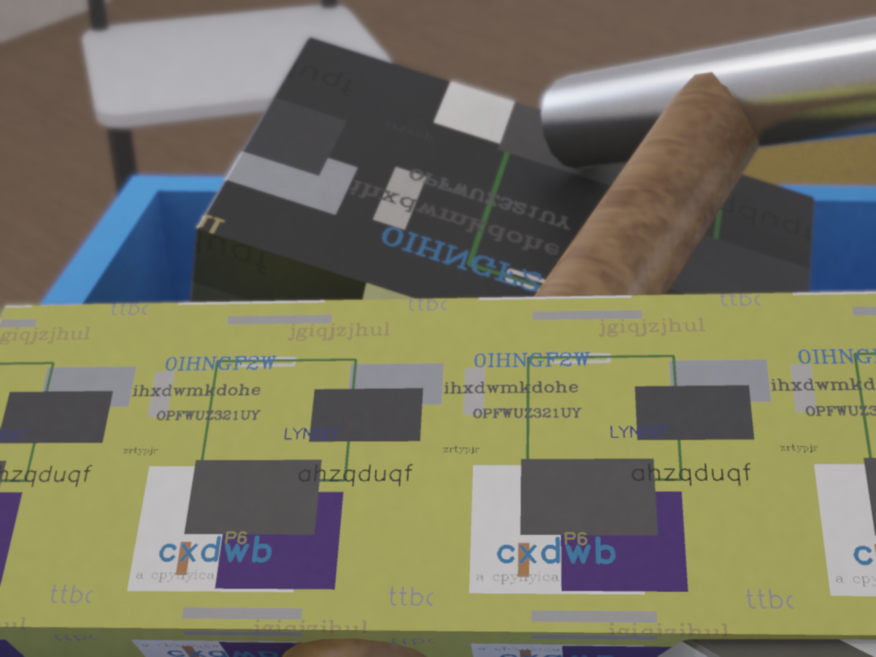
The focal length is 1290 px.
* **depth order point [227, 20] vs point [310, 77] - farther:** Point [227, 20].
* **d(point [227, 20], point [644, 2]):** 1.992 m.
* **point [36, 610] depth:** 0.246 m.
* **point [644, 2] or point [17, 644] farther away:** Point [644, 2].
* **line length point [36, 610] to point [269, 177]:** 0.141 m.
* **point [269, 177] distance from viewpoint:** 0.346 m.
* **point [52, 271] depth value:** 2.365 m.
